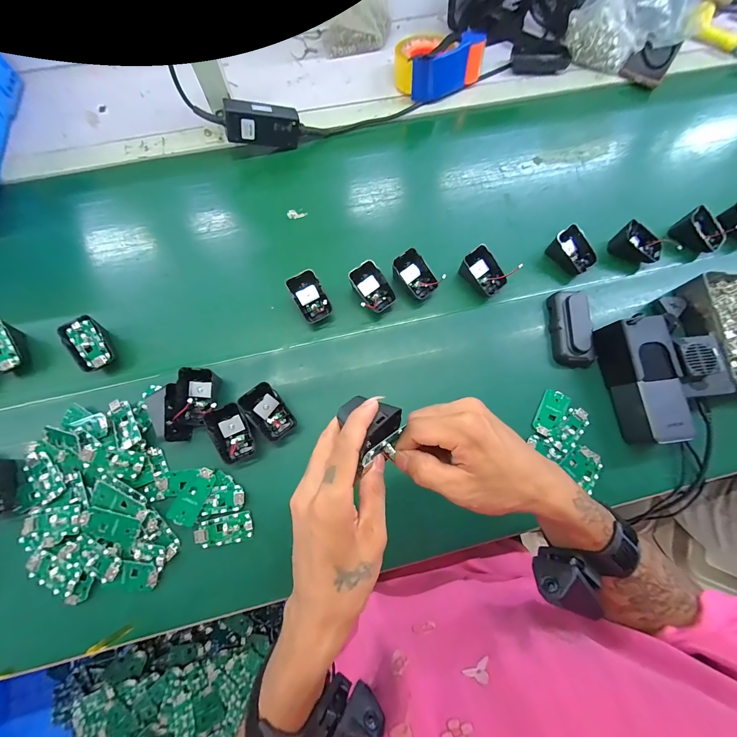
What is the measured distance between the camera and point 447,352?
17.90 inches

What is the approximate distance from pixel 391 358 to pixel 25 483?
471 millimetres

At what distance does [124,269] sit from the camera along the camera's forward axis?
490 millimetres

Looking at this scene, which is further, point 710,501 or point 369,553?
point 710,501

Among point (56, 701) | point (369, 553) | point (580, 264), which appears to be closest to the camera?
point (369, 553)

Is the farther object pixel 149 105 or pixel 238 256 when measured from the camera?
pixel 149 105

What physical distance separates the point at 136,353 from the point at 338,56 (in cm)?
69.4

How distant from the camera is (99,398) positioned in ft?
1.379

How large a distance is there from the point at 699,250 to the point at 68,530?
0.966m

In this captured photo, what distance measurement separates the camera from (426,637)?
300 millimetres

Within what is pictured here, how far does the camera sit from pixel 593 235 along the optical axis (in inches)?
20.41

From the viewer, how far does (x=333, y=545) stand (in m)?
0.203

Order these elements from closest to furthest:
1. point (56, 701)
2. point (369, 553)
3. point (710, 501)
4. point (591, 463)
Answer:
1. point (369, 553)
2. point (591, 463)
3. point (710, 501)
4. point (56, 701)

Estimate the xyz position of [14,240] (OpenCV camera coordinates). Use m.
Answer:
(-0.694, -0.251, 0.624)

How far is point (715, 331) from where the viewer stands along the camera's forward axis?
1.418 feet

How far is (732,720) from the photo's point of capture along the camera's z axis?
0.571 ft

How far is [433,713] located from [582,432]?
13.63 inches

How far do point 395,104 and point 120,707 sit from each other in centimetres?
122.6

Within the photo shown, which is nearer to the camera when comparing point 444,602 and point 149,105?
point 444,602

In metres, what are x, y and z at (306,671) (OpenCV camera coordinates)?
(-0.039, 0.193, 0.203)

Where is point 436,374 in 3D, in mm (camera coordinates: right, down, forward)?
(96, 9, 450)

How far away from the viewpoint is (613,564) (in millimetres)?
250

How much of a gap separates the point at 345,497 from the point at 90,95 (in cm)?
89.6
